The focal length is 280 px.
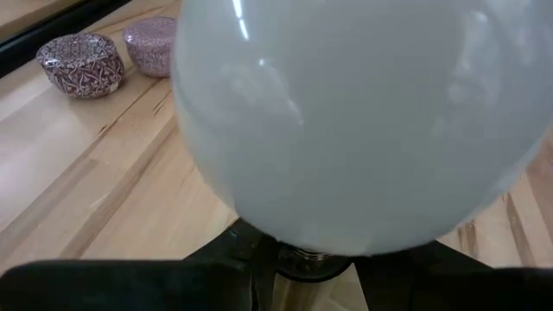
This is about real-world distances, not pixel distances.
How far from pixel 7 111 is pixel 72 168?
0.340ft

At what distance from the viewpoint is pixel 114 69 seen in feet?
0.83

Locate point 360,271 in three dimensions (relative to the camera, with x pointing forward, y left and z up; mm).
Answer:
(87, -25, -35)

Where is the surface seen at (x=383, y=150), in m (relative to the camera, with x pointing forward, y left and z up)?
(0.048, -0.018, 0.001)

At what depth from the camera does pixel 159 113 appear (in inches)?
9.95

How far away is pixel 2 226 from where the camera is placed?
17.7cm

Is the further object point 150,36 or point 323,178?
point 150,36

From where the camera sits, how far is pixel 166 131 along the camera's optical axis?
0.783 ft

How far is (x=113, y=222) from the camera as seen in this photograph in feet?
0.60

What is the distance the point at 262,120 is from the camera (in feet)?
0.17

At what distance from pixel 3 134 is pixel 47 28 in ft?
0.51

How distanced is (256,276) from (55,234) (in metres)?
0.18

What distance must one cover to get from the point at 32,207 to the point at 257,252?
203 mm

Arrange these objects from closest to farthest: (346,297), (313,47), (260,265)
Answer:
1. (313,47)
2. (260,265)
3. (346,297)

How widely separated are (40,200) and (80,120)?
3.20 inches

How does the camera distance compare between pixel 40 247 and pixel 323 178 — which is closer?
pixel 323 178

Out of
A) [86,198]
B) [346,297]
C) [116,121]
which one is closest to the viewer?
[346,297]

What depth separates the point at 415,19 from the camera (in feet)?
0.14

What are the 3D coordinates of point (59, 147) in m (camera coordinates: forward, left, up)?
(0.221, 0.176, 0.009)

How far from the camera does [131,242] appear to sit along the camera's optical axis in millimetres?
175

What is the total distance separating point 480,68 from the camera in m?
0.05

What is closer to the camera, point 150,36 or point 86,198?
point 86,198
